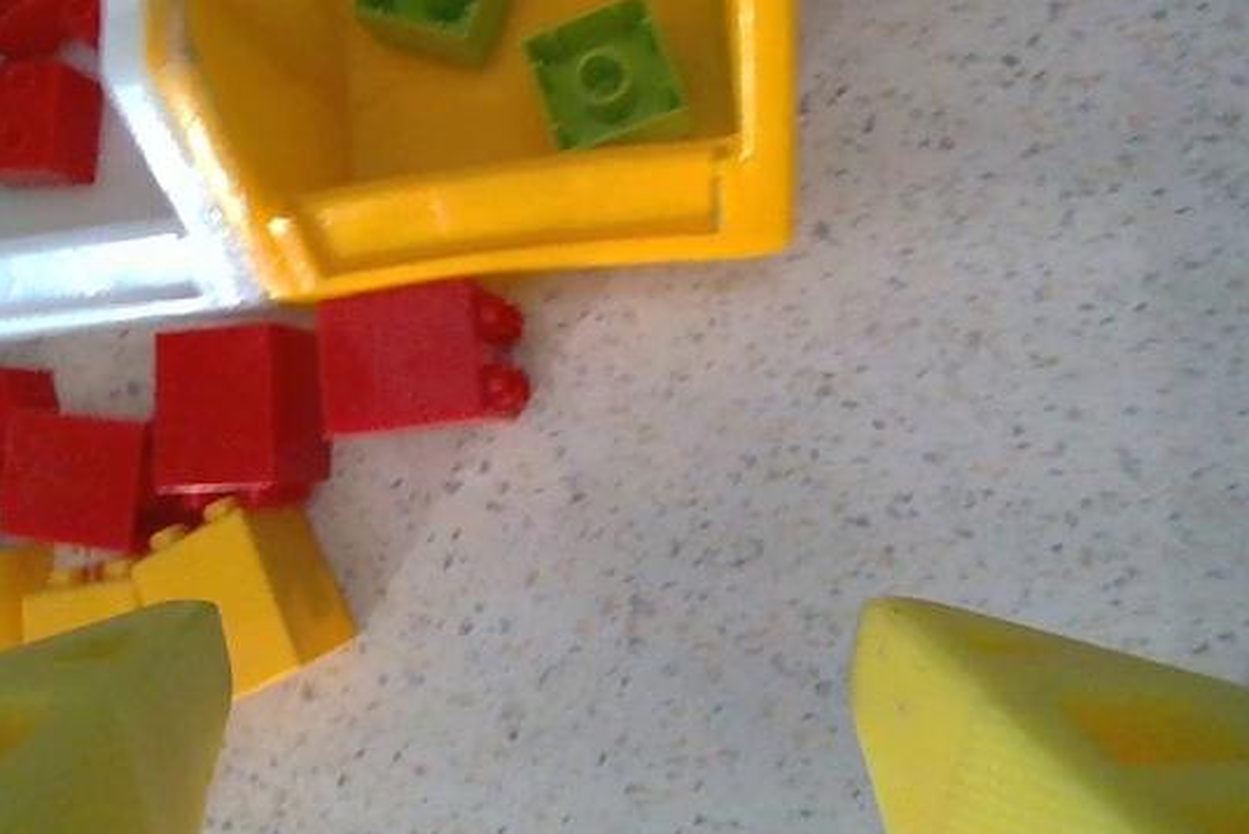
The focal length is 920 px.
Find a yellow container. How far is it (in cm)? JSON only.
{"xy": [521, 218], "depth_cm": 19.6}
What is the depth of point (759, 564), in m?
0.212
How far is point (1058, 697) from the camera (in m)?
0.069
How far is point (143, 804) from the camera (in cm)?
7.4
